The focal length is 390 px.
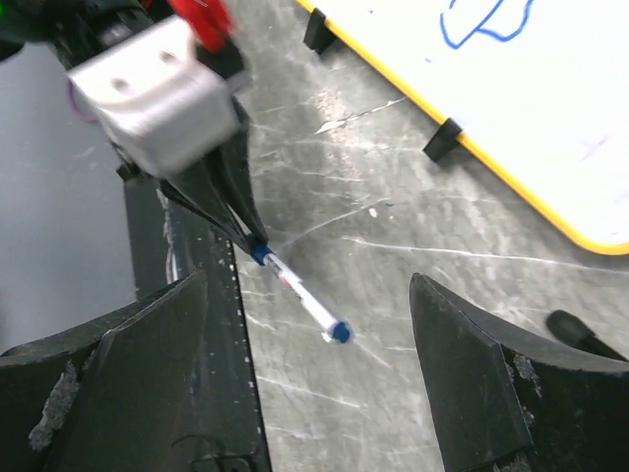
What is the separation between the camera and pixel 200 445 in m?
0.344

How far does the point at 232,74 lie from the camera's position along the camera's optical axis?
14.4 centimetres

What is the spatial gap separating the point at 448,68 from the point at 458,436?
234mm

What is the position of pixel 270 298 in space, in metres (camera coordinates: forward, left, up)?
(0.340, 0.038, -0.054)

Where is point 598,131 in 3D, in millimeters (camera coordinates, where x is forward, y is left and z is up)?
(210, -157, 58)

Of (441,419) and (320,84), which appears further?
(320,84)

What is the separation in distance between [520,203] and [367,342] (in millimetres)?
153

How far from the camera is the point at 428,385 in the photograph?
0.418 ft

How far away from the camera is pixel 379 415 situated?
0.293 meters

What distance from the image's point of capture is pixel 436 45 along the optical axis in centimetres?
25.7

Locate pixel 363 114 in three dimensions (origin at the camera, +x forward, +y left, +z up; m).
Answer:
(0.328, -0.041, 0.103)

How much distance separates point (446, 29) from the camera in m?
0.249

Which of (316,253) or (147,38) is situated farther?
(316,253)

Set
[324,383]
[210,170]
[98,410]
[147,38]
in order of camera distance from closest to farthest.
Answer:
[98,410], [147,38], [210,170], [324,383]

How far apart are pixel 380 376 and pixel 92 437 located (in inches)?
9.65

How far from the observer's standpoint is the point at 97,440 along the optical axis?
0.268ft

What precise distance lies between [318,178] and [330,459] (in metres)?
0.227

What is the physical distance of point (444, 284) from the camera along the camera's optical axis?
28.6 centimetres

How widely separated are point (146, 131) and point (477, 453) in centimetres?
13.4

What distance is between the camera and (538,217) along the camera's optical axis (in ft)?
0.878

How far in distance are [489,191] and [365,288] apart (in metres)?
0.118

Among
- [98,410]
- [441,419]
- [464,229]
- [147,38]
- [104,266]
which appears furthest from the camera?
[104,266]

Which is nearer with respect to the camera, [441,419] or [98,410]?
[98,410]
